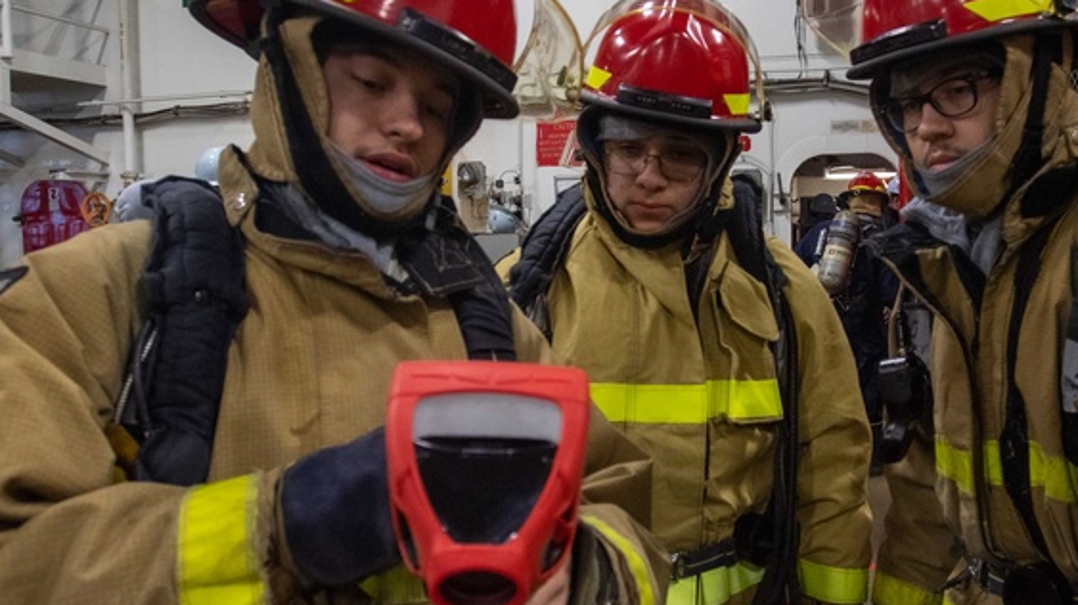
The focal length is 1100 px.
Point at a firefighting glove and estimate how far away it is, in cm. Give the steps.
Location: (339, 512)
Edges: (334, 584), (345, 445)
Apparent span = √((345 − 334)² + (584 − 445)²) = 139 px
Actual span ≈ 9.6 cm
Depth = focal length × actual span ÷ apparent span = 1100 × 9.6 ÷ 139 = 76.0 cm
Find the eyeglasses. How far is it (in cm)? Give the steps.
Location: (937, 100)
Edges: (883, 117), (988, 79)
Apparent span = √((988 − 883)² + (117 − 79)²) = 112 px
Actual span ≈ 13.8 cm
Depth = focal length × actual span ÷ apparent span = 1100 × 13.8 ÷ 112 = 135.5 cm
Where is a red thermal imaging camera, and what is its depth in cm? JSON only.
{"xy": [485, 477], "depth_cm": 72.9}
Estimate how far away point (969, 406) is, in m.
1.335
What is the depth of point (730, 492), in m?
1.490
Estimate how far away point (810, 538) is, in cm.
154.1
